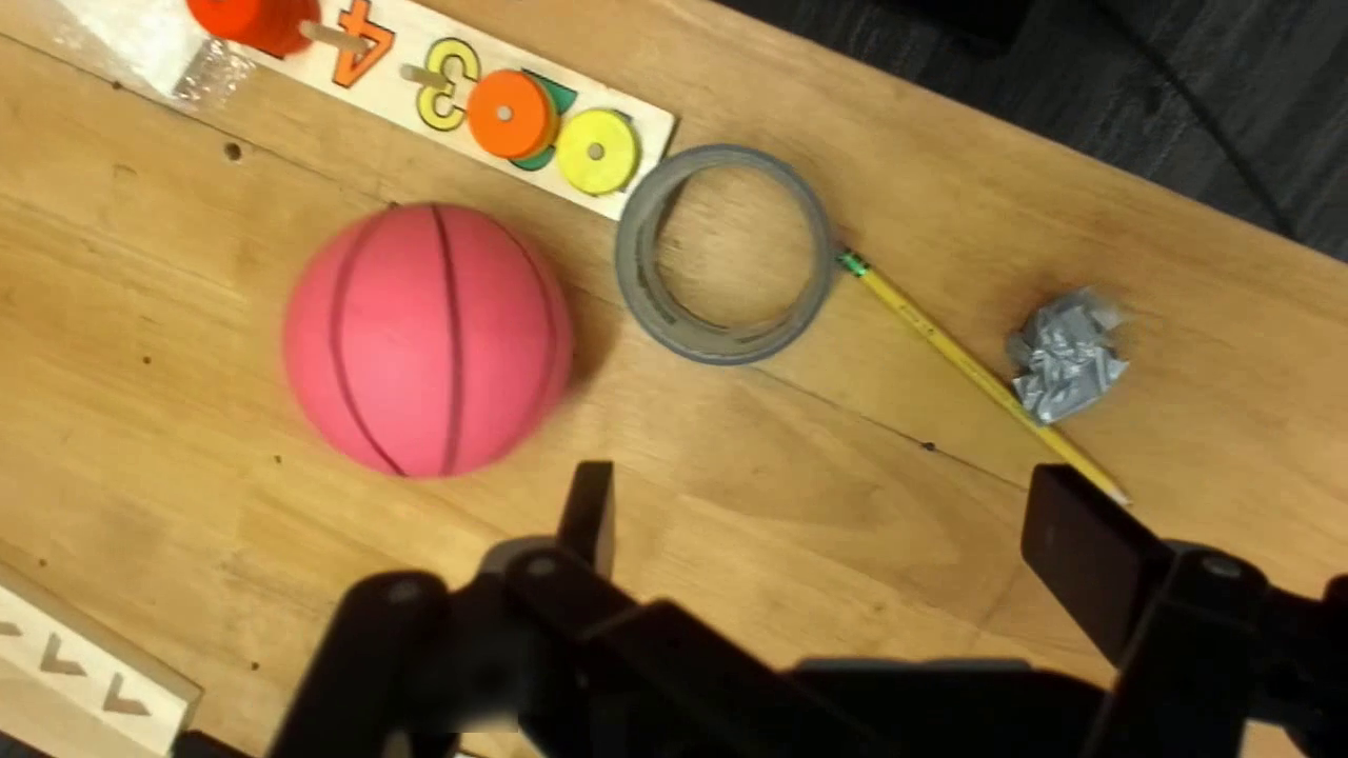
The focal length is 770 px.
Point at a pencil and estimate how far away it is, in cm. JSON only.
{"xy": [947, 346], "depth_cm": 35.1}
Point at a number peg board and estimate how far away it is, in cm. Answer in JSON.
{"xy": [656, 137], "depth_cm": 34.5}
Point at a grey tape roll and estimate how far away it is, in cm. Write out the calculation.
Pixel: (642, 252)
Opposite edges: (657, 165), (790, 343)
Span in pixels = √((790 − 657)² + (343 − 165)²) = 222 px
True span ≈ 9.1 cm
Distance from the camera = focal length × true span / span in pixels = 770 × 9.1 / 222 = 31.6 cm
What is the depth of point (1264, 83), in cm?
106.4
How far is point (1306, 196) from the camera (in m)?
1.08
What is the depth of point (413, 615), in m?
0.10
